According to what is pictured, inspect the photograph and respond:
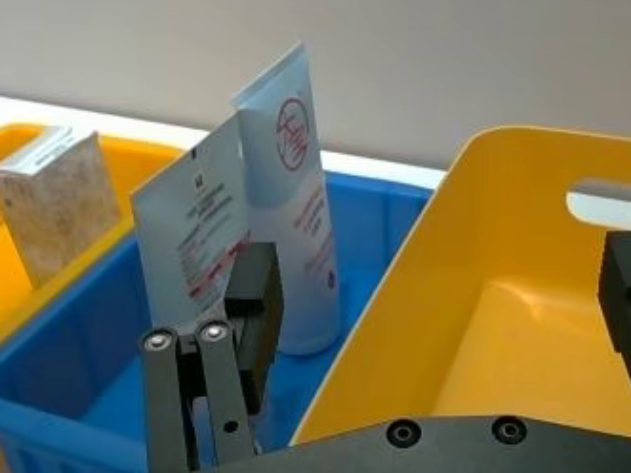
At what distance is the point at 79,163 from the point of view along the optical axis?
477 mm

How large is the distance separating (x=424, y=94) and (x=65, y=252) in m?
0.299

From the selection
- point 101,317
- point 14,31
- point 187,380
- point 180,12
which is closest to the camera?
point 187,380

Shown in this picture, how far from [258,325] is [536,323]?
31.2 centimetres

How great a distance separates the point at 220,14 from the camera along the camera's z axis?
0.640 metres

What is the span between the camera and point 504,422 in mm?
123

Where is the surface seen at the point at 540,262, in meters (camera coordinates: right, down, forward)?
(0.136, 0.016, 0.443)

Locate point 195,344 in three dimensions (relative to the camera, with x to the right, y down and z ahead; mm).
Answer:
(-24, 22, 161)

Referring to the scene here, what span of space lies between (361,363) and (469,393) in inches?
5.39

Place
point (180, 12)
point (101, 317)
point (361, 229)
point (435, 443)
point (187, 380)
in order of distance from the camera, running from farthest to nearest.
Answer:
point (180, 12)
point (361, 229)
point (101, 317)
point (187, 380)
point (435, 443)

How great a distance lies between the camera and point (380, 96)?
0.624m

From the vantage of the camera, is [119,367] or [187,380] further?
[119,367]

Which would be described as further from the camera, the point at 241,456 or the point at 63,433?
the point at 63,433

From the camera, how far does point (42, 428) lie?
348 mm

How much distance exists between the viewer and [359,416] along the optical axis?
286 mm

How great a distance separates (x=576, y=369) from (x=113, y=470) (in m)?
0.242

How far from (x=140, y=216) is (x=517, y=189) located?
213 mm

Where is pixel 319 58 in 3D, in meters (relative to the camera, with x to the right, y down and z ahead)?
(0.004, -0.150, 0.626)

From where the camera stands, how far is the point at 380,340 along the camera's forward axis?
300mm

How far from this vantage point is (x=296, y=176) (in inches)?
15.45

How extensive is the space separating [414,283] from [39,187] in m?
0.239

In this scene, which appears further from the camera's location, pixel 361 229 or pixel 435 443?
pixel 361 229

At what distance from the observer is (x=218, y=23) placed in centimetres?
64.7
